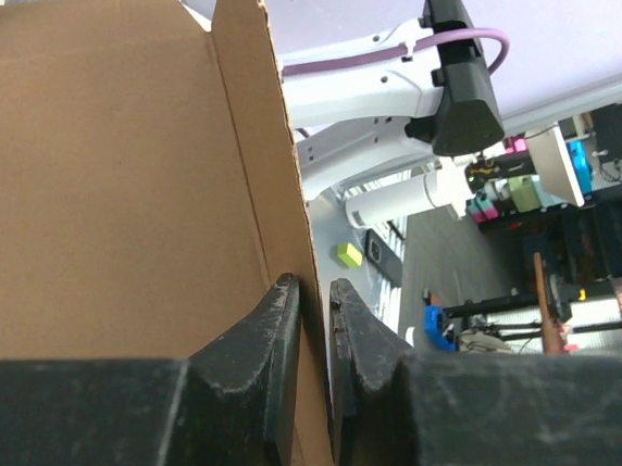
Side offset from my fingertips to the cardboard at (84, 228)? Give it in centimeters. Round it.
left 9 cm

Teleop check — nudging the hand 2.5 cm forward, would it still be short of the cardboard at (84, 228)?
yes

